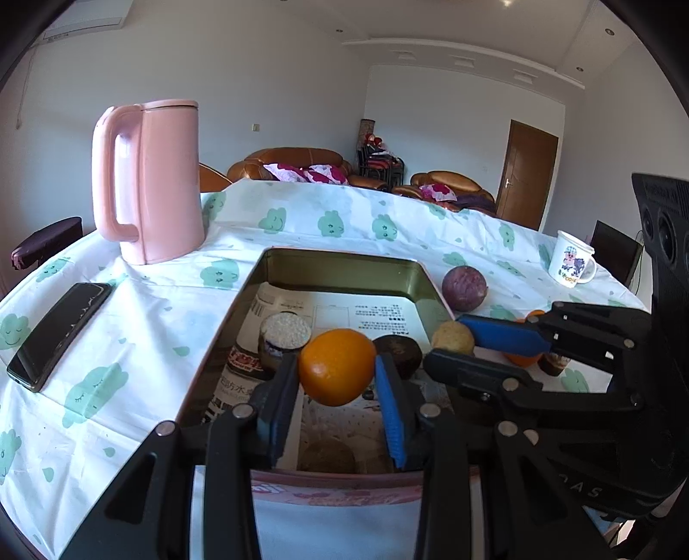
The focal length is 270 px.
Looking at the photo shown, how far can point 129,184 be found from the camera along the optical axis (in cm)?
22.5

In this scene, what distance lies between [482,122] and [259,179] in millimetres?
3621

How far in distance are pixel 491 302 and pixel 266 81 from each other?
10.634 feet

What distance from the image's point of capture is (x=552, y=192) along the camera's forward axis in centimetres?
296.7

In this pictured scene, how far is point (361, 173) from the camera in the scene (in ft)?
13.144

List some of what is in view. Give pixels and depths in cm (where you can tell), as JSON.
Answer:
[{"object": "pink kettle", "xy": [148, 181], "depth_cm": 23.9}, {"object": "small round jar", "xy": [283, 334], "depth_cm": 16.2}, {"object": "white mug", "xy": [571, 258]}, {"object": "pink tin tray", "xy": [344, 267], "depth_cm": 25.5}, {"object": "black phone", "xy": [60, 329]}]

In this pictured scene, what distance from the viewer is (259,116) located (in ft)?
7.817

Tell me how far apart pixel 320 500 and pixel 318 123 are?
4.033 meters

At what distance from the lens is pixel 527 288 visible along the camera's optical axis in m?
0.322

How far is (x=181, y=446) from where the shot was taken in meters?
0.059

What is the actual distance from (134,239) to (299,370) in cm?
29.5

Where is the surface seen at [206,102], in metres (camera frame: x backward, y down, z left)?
(-1.774, -1.829, 1.236)

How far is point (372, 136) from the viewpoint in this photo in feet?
12.756

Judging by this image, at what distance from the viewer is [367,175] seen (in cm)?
395.8

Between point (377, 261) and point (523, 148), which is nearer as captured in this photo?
point (377, 261)

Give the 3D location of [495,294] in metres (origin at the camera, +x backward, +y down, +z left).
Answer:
(-0.312, 0.000, -0.215)

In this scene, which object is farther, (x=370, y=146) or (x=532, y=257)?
(x=370, y=146)

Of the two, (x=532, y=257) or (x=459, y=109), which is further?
(x=459, y=109)
